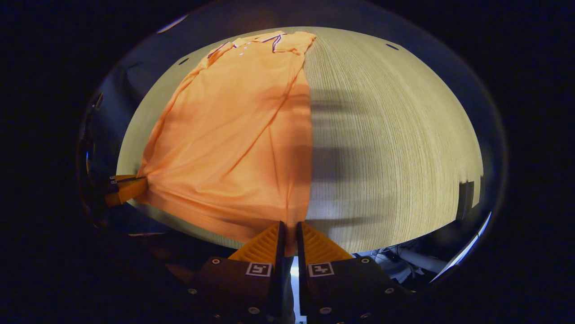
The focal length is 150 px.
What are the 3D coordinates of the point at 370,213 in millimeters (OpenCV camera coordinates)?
(86, 58, 127)

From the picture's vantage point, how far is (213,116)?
0.556 ft

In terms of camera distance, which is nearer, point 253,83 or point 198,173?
point 198,173

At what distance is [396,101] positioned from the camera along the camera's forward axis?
0.509 feet

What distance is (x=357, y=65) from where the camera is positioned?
184mm

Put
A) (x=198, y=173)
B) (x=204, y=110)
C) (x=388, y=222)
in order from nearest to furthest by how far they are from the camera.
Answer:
(x=388, y=222)
(x=198, y=173)
(x=204, y=110)

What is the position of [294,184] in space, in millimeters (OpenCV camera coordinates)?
(5, 21, 141)

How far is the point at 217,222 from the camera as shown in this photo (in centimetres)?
14.3

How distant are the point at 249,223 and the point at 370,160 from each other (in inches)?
5.98

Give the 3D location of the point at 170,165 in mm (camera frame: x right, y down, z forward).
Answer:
(-173, 0, 158)

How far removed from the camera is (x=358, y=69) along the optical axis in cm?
18.0

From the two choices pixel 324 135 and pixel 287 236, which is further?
pixel 324 135

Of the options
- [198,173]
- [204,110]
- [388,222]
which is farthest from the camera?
[204,110]

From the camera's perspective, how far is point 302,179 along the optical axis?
0.467 ft

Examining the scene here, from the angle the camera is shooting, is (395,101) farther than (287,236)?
Yes

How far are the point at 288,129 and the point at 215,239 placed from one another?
0.18 m

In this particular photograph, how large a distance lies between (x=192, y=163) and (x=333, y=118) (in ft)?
0.61

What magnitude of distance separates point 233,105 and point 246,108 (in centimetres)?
2.2

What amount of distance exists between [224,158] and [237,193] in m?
0.05

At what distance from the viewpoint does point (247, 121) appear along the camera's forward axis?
16.1cm

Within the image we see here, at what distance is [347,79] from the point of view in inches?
6.80

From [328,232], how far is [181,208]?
19.0 cm

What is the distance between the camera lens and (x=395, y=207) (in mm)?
124
